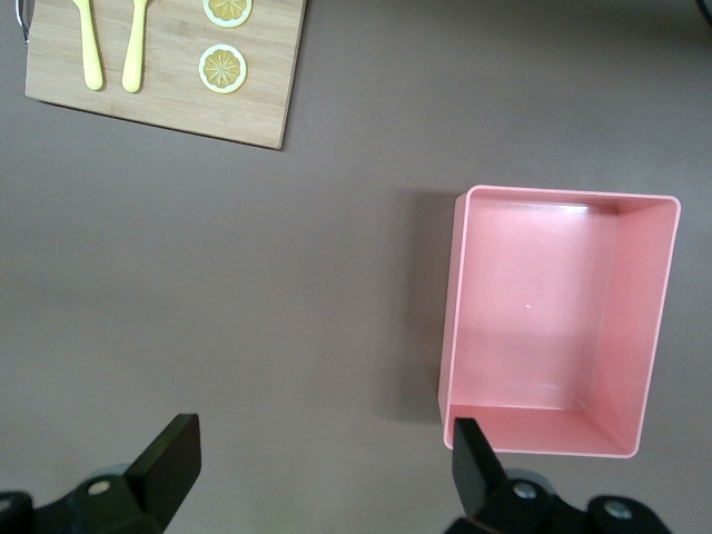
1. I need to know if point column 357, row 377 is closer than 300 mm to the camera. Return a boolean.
false
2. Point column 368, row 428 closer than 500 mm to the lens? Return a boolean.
false
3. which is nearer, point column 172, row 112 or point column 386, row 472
point column 172, row 112
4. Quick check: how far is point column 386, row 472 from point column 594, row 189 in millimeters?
500
